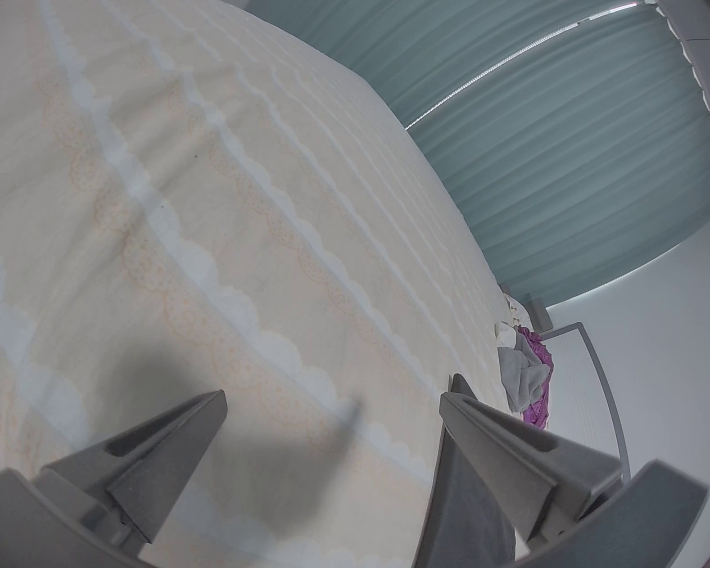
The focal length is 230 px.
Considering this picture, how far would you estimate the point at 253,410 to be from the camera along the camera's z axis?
0.281 ft

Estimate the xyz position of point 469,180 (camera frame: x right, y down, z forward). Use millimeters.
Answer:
(744, -659, 1365)

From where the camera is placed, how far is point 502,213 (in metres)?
1.40

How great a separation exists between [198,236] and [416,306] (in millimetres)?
210

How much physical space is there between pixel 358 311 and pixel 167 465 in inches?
5.49

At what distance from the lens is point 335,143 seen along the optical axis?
0.842ft

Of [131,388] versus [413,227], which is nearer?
[131,388]

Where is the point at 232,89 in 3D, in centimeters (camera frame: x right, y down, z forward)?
(-10.4, -17.3, 15.1)

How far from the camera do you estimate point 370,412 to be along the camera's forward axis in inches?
5.38

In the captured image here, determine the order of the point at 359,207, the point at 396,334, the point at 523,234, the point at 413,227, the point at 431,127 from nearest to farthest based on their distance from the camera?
the point at 396,334 → the point at 359,207 → the point at 413,227 → the point at 431,127 → the point at 523,234

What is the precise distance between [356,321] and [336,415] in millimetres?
65

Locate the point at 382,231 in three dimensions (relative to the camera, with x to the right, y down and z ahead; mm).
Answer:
(30, -58, 254)

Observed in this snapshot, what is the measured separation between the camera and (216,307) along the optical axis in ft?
0.30

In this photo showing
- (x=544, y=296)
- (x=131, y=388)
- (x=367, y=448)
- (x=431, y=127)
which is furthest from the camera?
(x=544, y=296)

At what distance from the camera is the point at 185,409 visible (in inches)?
2.33

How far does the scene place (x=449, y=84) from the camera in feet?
3.56

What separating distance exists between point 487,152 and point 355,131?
1335 millimetres

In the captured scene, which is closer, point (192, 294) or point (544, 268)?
point (192, 294)

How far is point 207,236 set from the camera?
9.9 centimetres

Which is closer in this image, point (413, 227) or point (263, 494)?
point (263, 494)

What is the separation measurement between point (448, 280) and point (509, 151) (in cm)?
138.5

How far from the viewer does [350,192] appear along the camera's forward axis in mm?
235

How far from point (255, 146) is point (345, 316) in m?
0.14
